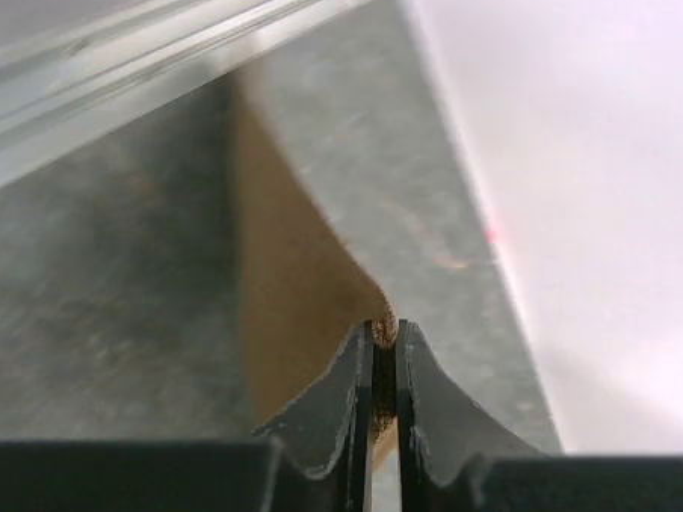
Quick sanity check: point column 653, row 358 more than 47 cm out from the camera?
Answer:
yes
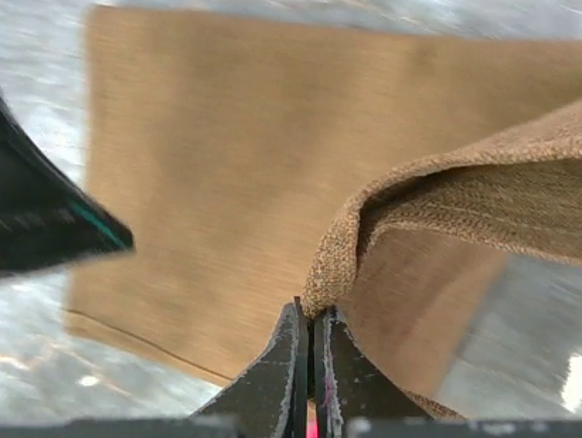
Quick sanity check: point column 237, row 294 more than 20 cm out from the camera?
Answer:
yes
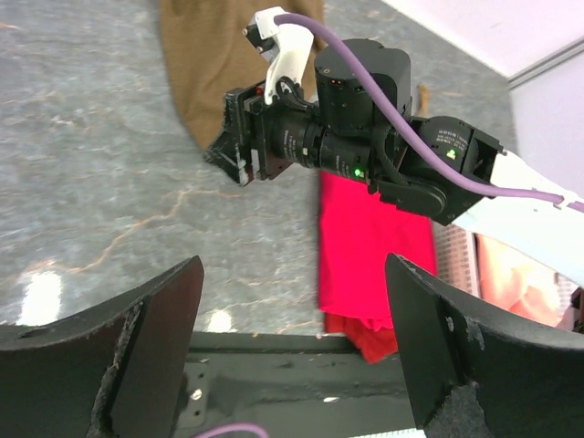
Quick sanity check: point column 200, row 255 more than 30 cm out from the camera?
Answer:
yes
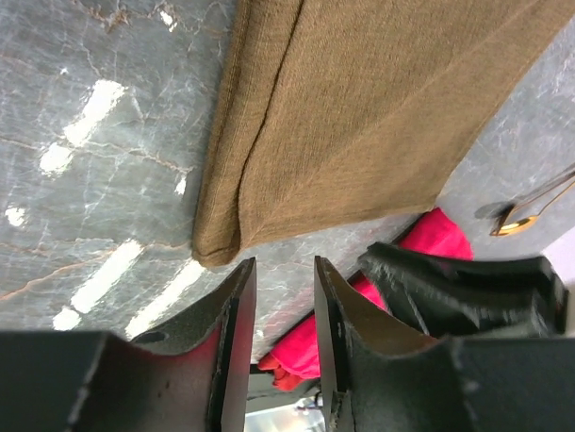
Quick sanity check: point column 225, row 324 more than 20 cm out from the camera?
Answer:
no
